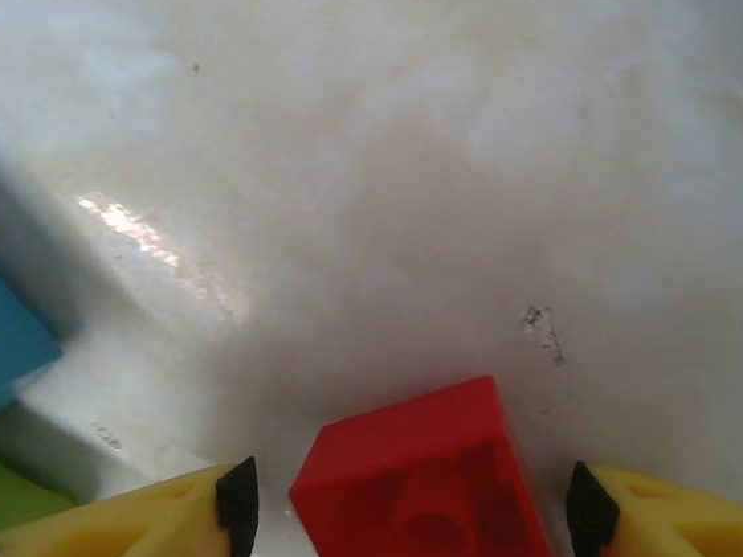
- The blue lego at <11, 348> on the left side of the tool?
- Yes
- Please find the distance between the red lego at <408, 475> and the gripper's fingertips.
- It measures 0.022 m.
